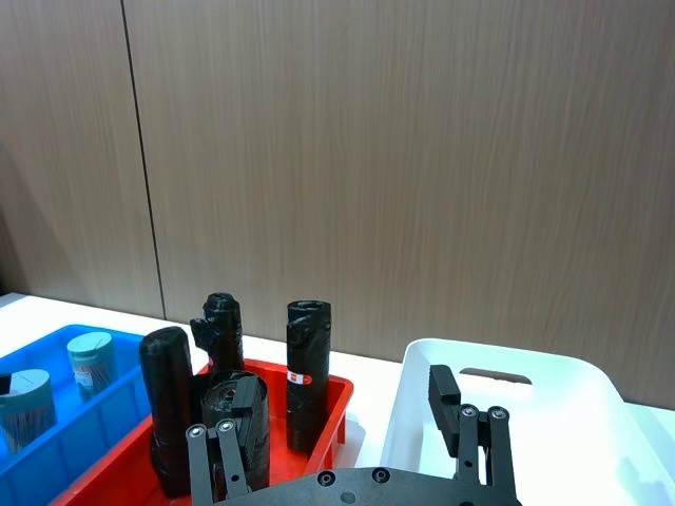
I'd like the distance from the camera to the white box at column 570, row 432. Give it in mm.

I'd estimate 430 millimeters.

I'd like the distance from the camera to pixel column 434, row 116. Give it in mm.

I'd estimate 512 millimeters.

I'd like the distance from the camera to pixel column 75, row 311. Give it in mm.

I'd estimate 777 millimeters.

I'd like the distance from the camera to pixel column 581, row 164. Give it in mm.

I'd estimate 478 millimeters.

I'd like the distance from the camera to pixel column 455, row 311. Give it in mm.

I'd estimate 580 millimeters.

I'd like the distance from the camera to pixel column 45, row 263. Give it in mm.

I'd estimate 794 millimeters.

